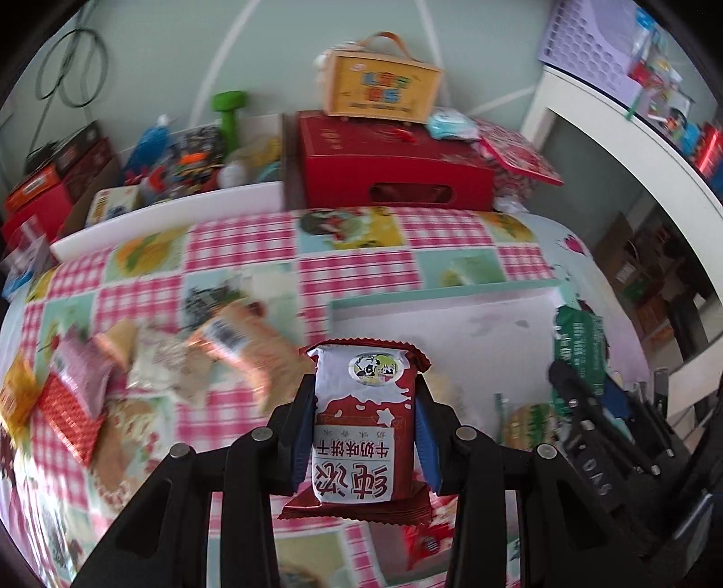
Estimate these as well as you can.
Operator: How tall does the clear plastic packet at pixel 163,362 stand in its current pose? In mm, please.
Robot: 17 millimeters
